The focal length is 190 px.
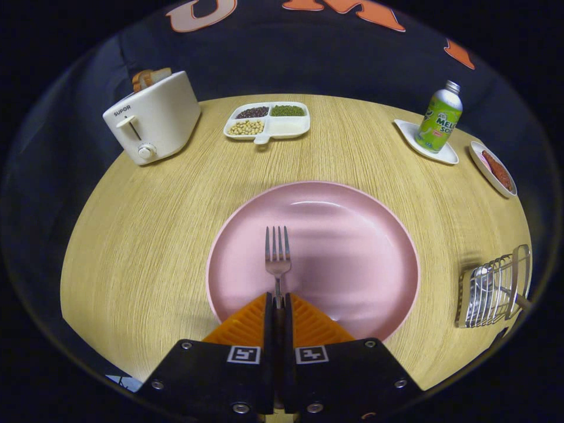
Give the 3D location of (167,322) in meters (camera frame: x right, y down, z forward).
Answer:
(-0.122, 0.135, 0.144)

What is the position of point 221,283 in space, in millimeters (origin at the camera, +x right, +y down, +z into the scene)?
(-55, 75, 158)

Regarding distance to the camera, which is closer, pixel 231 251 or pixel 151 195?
pixel 231 251

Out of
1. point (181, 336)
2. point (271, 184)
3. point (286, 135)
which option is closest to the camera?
point (181, 336)

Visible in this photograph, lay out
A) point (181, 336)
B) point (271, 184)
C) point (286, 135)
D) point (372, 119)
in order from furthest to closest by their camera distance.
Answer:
1. point (372, 119)
2. point (286, 135)
3. point (271, 184)
4. point (181, 336)

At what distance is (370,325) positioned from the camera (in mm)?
133

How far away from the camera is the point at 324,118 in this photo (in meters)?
0.34

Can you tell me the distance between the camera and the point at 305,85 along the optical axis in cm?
47.0

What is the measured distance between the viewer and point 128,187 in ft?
0.86

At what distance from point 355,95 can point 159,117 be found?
1.796ft

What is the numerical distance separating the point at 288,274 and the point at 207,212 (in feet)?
0.42

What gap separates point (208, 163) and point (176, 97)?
163 millimetres

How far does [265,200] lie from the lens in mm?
196

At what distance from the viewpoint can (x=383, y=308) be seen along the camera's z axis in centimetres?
14.1

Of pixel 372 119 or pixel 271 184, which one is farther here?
pixel 372 119

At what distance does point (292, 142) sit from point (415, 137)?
0.845ft

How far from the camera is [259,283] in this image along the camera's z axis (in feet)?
0.54

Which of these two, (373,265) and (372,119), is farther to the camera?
(372,119)

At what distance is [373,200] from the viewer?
0.19 meters

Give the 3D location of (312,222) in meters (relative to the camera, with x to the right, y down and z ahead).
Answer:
(0.032, 0.013, 0.199)

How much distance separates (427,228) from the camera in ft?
0.64

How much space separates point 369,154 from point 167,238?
0.32m

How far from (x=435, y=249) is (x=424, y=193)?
0.10m
